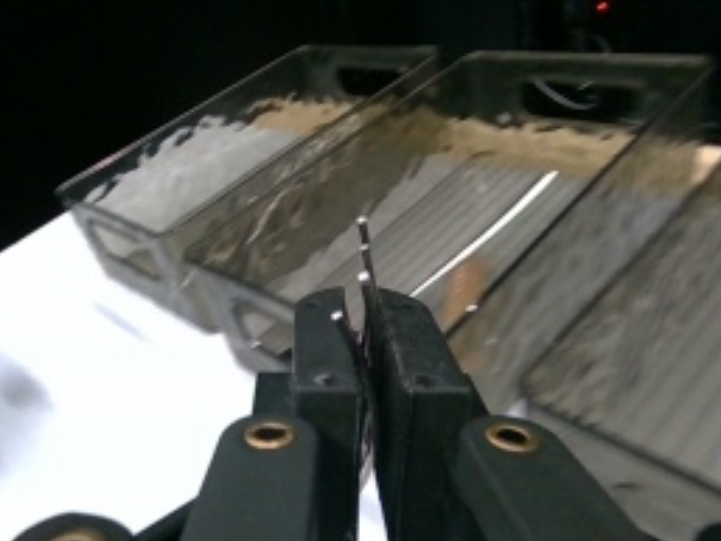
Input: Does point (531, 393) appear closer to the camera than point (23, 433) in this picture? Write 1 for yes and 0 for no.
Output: 1
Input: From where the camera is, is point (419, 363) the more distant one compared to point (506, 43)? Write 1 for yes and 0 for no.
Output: 0
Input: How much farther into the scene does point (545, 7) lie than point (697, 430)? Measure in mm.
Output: about 1332mm
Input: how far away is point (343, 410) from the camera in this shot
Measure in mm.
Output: about 74mm
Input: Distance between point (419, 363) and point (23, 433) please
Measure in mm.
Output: about 340mm
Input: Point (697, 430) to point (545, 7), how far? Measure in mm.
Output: about 1546mm
